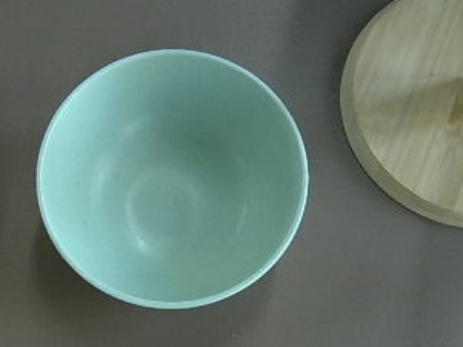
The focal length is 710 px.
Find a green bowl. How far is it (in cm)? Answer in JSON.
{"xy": [174, 174], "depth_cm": 39.7}
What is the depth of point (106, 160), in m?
0.391
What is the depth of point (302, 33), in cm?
42.7
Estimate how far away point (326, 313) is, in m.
0.391
